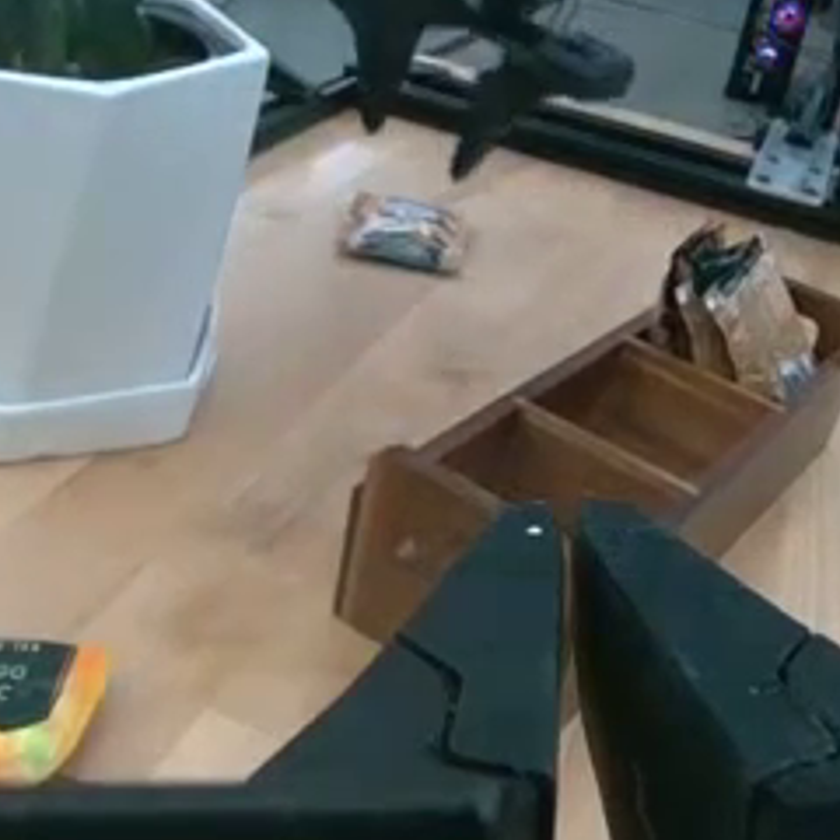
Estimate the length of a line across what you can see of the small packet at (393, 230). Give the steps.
Real span ≈ 6.5 cm
Edge pixels: (346, 220), (463, 245)
Span in pixels = √((463 - 346)² + (245 - 220)²) = 120 px
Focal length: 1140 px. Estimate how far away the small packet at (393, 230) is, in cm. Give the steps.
Distance from the camera = focal length · real span / span in pixels = 1140 · 6.5 / 120 = 61.8 cm
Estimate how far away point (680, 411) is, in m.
0.43
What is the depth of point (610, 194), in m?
0.74
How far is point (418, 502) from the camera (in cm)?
31.8
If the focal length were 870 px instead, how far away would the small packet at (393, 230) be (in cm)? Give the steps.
Distance from the camera = focal length · real span / span in pixels = 870 · 6.5 / 120 = 47.1 cm
